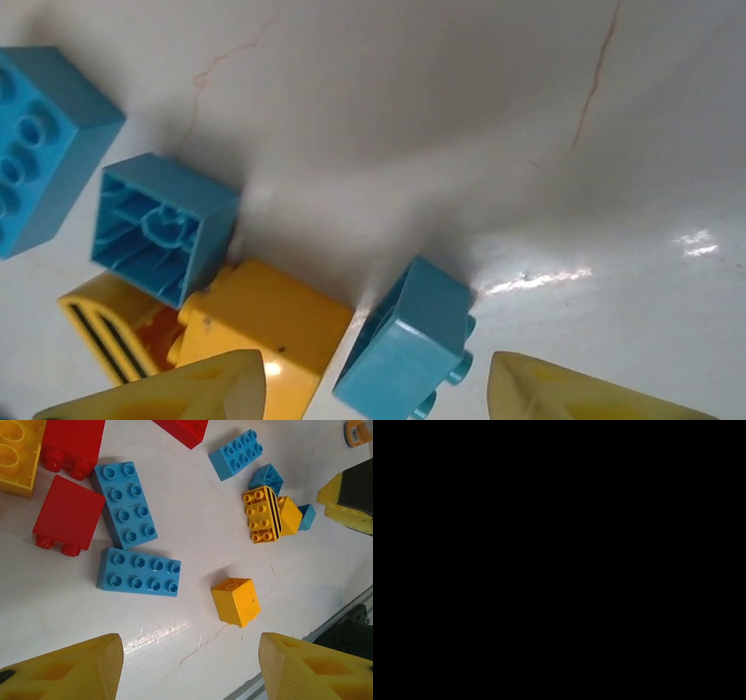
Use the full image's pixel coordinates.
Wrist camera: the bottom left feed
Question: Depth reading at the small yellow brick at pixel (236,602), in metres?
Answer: 0.221 m.

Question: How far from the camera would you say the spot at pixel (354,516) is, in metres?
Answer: 0.285 m.

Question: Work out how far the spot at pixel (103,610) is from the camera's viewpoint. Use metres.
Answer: 0.180 m.

